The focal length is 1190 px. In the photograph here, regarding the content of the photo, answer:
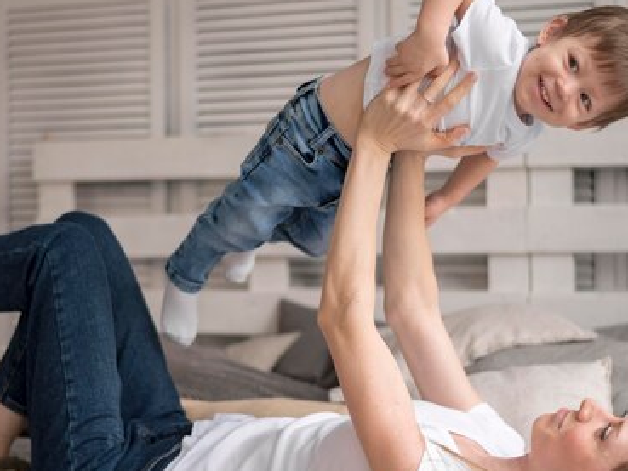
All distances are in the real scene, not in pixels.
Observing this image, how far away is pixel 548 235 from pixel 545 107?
1375 mm

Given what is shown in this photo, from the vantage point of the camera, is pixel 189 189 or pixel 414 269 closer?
pixel 414 269

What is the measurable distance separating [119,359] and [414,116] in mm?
635

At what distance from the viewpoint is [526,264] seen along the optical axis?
310 centimetres

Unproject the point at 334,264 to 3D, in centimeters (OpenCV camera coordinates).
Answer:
(3, 4, 156)

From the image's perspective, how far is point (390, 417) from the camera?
1.46 meters

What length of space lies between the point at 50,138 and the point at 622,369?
1.99 m

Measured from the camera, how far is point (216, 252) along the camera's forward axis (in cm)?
200

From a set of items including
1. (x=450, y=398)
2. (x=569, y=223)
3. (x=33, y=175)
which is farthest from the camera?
(x=33, y=175)

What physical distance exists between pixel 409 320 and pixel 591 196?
1.46m

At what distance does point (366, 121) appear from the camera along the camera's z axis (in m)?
1.64

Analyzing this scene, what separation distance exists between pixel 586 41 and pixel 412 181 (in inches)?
13.0

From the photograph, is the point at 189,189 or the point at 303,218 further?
the point at 189,189

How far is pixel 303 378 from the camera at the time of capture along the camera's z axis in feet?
9.32

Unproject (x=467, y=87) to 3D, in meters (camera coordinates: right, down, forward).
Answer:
(0.21, -0.21, 1.67)

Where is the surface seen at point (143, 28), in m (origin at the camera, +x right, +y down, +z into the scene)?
(-0.51, -0.62, 3.56)

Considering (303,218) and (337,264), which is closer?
(337,264)

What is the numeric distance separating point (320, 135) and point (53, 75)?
2.04 m

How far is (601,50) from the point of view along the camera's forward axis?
1693mm

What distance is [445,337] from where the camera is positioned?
186 cm

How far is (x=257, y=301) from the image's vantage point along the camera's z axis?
3.33 m

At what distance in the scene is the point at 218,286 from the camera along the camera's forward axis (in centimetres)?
351

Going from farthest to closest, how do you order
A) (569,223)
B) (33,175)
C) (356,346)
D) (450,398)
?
(33,175) > (569,223) > (450,398) > (356,346)
